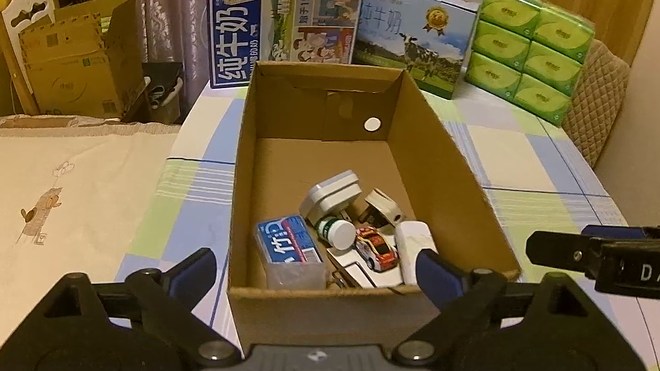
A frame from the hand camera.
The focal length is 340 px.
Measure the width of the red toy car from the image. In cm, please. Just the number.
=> 3.0
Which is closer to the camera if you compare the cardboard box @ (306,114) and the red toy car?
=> red toy car
